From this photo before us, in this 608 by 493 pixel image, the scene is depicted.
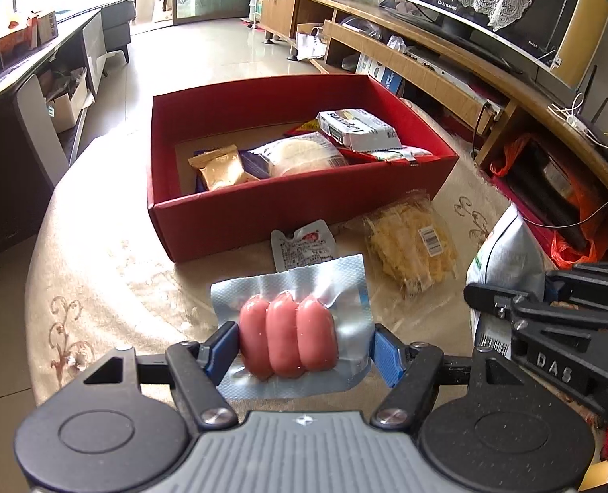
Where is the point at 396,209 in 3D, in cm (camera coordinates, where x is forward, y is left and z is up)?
(25.1, -8.1, 3.3)

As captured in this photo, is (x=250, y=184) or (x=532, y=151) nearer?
(x=250, y=184)

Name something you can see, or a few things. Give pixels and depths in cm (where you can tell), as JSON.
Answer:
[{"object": "wooden TV stand", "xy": [480, 82], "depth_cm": 52.3}, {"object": "red box", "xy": [301, 206], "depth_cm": 23.1}, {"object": "small white sachet", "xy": [303, 244], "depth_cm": 24.1}, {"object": "dark counter", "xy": [22, 75]}, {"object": "beige patterned tablecloth", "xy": [102, 262], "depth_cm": 21.6}]

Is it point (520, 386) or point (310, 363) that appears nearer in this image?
point (520, 386)

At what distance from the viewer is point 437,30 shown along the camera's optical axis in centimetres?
63.5

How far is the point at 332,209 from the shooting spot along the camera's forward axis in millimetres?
249

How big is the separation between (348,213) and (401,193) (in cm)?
5.8

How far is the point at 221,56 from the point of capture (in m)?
1.241

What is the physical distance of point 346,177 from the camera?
0.222 metres

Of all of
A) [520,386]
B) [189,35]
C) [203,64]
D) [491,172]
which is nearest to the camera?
[520,386]

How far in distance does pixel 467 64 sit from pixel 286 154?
50.4 centimetres

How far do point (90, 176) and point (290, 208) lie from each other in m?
0.246

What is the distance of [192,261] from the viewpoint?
0.231 m

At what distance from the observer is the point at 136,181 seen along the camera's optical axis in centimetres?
27.3

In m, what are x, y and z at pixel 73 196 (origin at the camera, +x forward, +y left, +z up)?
(0.251, 0.253, 0.058)

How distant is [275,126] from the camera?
34.6 centimetres

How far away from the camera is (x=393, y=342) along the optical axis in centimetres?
11.0

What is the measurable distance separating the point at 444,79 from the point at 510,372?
26.06 inches
